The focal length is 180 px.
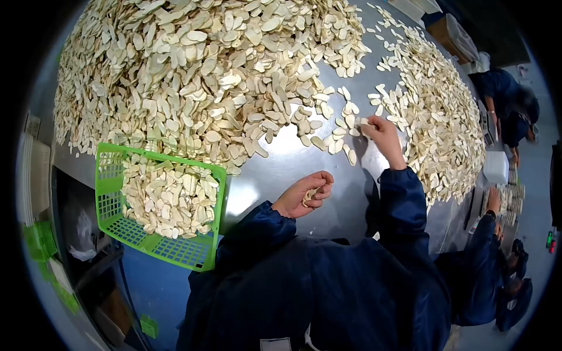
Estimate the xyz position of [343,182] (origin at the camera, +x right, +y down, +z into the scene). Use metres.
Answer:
(0.128, -0.009, 0.425)

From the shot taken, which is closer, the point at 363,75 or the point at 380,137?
the point at 380,137

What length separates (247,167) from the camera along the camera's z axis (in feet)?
1.262

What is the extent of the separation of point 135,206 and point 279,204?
1.203 feet

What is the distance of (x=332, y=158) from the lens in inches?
16.24

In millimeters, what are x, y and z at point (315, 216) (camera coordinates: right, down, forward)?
(58, 71, 420)

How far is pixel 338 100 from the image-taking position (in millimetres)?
399

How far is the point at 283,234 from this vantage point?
0.369 m

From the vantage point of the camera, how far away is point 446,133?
1.325 ft

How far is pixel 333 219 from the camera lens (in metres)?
0.431

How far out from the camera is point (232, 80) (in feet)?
0.851

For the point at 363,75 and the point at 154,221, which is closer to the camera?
the point at 154,221

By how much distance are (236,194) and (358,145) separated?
1.026 ft

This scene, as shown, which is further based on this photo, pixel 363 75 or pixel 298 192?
pixel 363 75

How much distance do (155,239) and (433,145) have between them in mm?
802

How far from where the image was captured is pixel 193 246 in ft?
1.179

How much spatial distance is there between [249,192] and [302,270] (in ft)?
0.729

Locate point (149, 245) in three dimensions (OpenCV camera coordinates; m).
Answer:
(-0.314, 0.133, 0.294)

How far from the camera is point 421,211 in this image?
33.1cm

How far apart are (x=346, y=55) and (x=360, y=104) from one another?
0.144 meters

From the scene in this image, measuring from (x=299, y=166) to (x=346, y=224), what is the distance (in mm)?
190
